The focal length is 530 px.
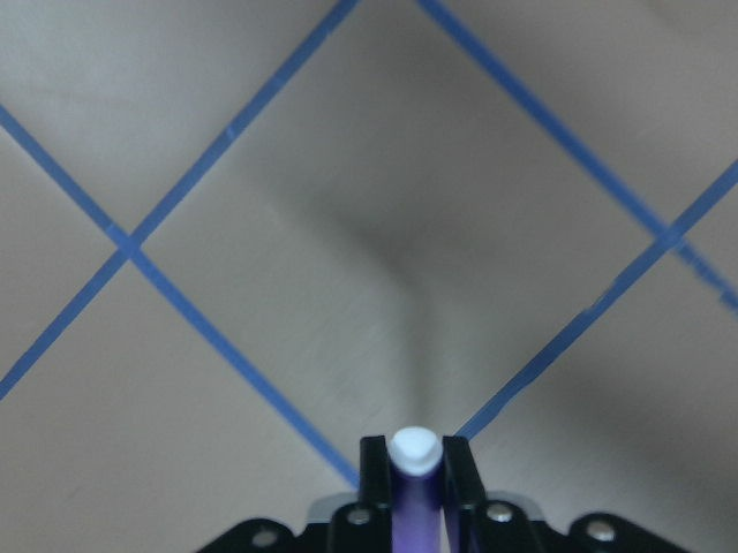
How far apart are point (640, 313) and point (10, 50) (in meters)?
0.432

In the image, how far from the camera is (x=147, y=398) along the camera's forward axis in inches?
14.33

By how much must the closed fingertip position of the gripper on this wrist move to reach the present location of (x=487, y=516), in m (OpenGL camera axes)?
(0.012, 0.007, 0.048)

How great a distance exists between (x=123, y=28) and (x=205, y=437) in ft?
0.890

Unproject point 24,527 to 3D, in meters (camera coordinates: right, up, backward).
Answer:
(-0.235, -0.168, -0.359)

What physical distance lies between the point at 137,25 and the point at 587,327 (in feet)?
1.114

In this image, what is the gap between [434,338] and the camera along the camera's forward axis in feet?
1.078

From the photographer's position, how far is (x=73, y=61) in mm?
344

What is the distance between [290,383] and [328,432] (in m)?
0.039

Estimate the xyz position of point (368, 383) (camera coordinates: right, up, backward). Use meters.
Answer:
(-0.002, -0.065, -0.333)

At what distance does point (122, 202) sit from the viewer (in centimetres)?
34.5

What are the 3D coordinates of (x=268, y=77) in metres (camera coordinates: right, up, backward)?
(-0.065, 0.125, -0.333)

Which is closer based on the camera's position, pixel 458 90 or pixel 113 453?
pixel 458 90

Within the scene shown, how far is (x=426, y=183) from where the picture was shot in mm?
326

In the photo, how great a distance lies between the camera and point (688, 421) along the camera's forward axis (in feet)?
1.057

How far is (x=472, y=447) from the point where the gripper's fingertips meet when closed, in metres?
0.179

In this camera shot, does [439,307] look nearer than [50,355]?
Yes

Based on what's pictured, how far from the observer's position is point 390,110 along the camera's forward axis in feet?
1.072

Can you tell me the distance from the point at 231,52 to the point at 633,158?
25.3 cm

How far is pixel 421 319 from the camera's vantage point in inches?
12.95

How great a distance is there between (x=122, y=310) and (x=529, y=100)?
29.6 cm

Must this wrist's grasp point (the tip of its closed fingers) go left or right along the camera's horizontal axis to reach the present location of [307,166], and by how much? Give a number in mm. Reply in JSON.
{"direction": "left", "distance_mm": 53}

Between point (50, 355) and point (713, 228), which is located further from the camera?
point (50, 355)

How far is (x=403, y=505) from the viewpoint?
0.118 m

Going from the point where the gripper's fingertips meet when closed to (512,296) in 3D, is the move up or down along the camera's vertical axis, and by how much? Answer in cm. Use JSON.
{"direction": "up", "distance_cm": 4.7}
